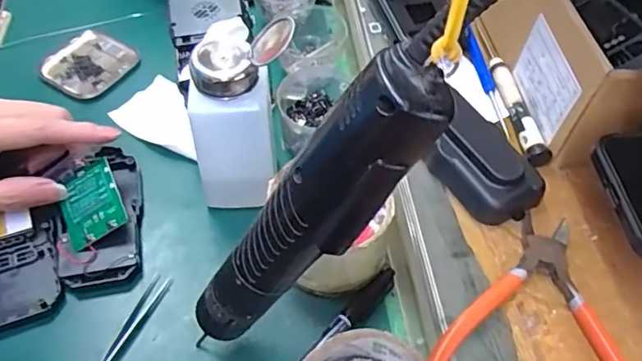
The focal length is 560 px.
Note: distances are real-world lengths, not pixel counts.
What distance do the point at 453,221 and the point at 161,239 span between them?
0.671 ft

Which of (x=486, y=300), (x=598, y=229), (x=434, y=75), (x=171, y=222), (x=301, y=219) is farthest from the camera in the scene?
(x=171, y=222)

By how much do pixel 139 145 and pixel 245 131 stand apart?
4.84 inches

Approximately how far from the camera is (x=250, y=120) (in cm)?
35.5

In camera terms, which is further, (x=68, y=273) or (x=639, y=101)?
(x=68, y=273)

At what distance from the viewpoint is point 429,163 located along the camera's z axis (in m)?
0.377

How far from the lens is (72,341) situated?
36.3 centimetres

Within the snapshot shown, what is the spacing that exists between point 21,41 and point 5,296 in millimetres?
250

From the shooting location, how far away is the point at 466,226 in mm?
356

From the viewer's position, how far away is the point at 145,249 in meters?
0.398

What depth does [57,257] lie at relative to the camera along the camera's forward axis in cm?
38.6

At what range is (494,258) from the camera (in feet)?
1.114

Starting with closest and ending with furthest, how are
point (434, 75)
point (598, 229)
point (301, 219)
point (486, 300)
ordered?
1. point (434, 75)
2. point (301, 219)
3. point (486, 300)
4. point (598, 229)

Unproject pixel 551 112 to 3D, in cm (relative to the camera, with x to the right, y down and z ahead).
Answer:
(15.3, -4.5, 37.4)

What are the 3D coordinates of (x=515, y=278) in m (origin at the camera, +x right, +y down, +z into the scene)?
(0.113, 0.057, 0.326)

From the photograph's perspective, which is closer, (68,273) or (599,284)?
(599,284)

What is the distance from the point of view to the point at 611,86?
32.0 cm

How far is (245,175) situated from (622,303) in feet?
0.825

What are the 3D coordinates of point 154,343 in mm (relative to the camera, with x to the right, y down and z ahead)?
(-107, 105, 362)

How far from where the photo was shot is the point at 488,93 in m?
0.421

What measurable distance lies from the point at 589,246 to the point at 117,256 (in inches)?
12.02

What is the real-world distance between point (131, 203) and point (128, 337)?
0.098 metres
